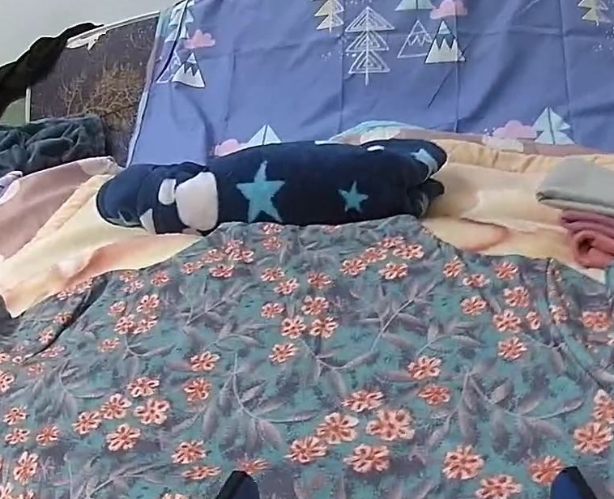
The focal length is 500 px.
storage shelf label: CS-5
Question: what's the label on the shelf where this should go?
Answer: the shelf label is CS-5.

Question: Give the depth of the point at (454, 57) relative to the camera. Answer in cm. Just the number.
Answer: 96.5

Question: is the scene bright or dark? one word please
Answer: bright

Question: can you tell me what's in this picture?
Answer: a floral garment or cloth is spread out on a bed, with a rolled navy star-patterned fabric behind it and a purple sheet with trees and mountains at the back.

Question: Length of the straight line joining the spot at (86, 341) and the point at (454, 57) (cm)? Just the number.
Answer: 91.1

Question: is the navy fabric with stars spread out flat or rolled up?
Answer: it's rolled up into a bundle.

